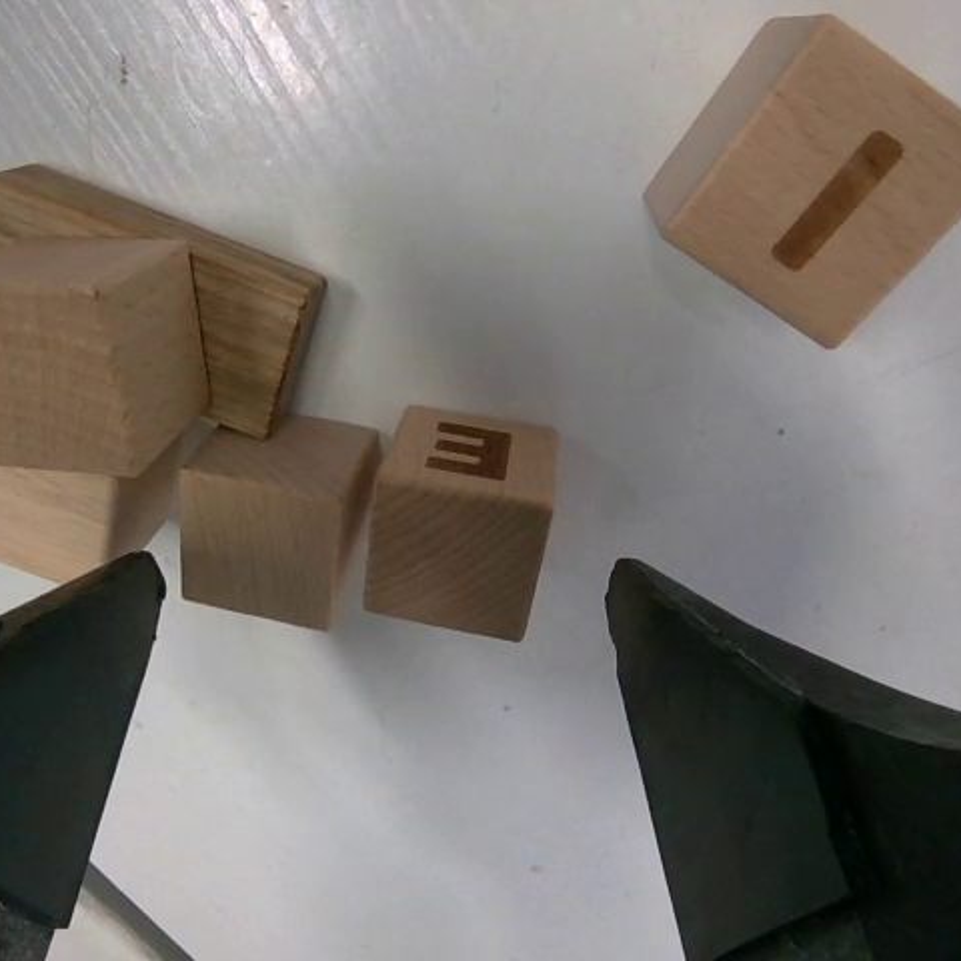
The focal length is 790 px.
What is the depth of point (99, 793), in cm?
12.4
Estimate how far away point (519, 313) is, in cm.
14.3
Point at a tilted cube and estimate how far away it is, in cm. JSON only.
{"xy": [63, 355], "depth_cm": 11.2}
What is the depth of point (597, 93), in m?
0.123
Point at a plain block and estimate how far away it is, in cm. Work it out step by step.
Position in the image: (277, 521)
Opposite edges: (247, 614), (293, 417)
Apparent size = √((293 − 247)² + (614 − 417)²) = 202 px
True size ≈ 3.9 cm
Distance = focal length × true size / apparent size = 790 × 3.9 / 202 = 15.3 cm
